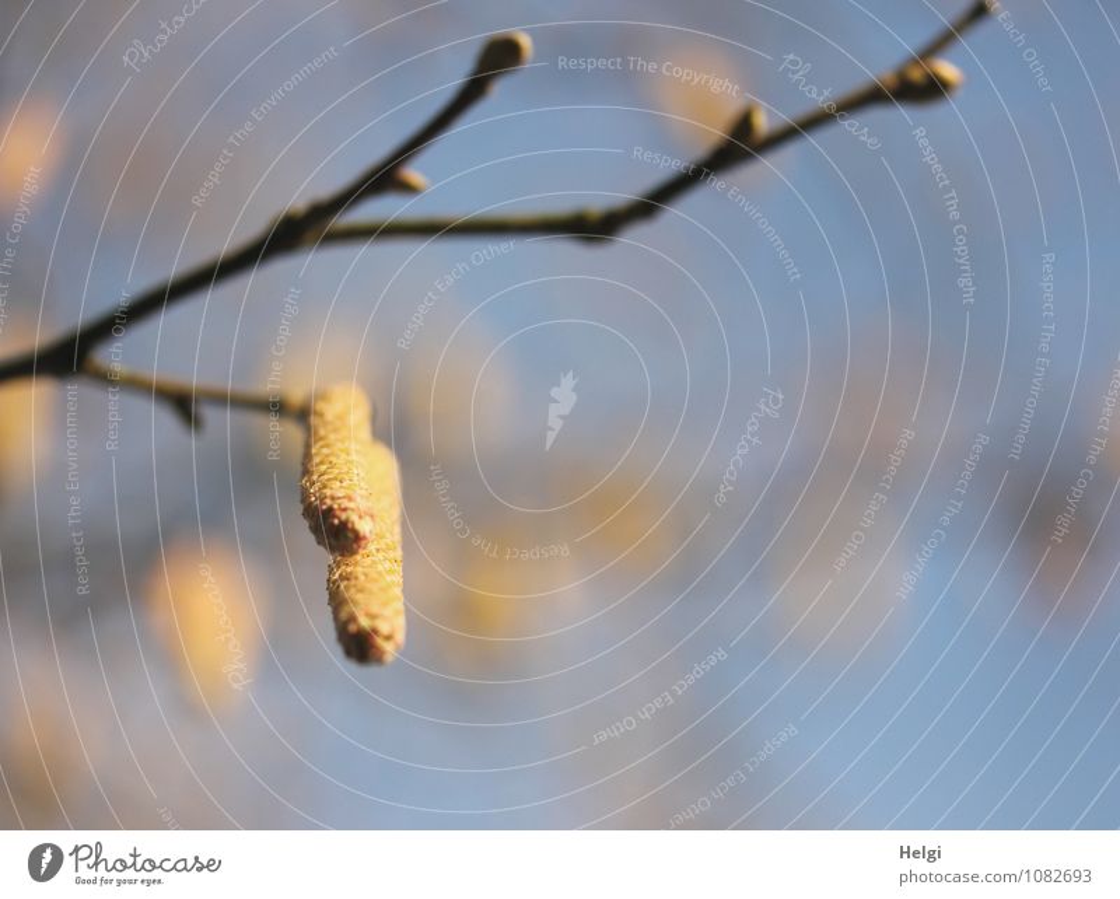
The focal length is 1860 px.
Is the surface at column 17, row 191 further back in the scene than the yellow catkin at pixel column 371, row 572?

Yes.

What's the distance to the pair of catkins at pixel column 356, row 521 from the camera position? Reply in plain English.

21.4 cm from the camera.

Does the surface at column 378, row 509 fall at a range of less than 44 cm from the camera?

Yes.

So how far away from us is the surface at column 381, row 537 in this picture? Reply in plain English.

About 21.7 cm from the camera.

